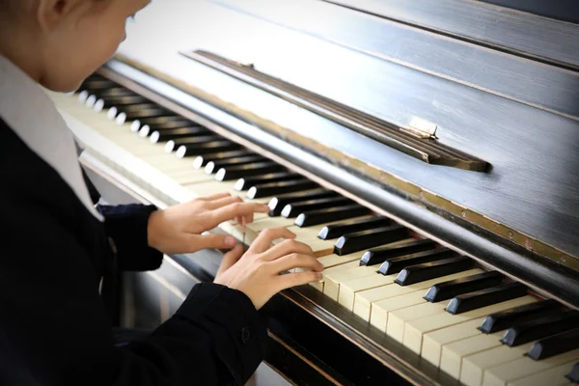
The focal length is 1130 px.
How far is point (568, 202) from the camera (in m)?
1.108
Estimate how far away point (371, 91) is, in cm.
131.2
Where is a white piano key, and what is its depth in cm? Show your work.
Pixel: (452, 319)
Edge pixels: (404, 336), (535, 298)
Size in pixels = √((535 - 404)² + (336 - 298)²) = 136 px
Actual size ≈ 12.7 cm
Distance from the camera = focal length × actual size / size in pixels = 1130 × 12.7 / 136 = 105.5 cm
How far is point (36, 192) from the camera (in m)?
0.983
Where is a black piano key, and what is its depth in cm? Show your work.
Pixel: (463, 286)
Edge pixels: (425, 296), (502, 276)
Size in pixels = √((502 - 425)² + (296 - 276)²) = 80 px
Actual size ≈ 8.0 cm
Distance from the camera = focal length × actual size / size in pixels = 1130 × 8.0 / 80 = 113.0 cm
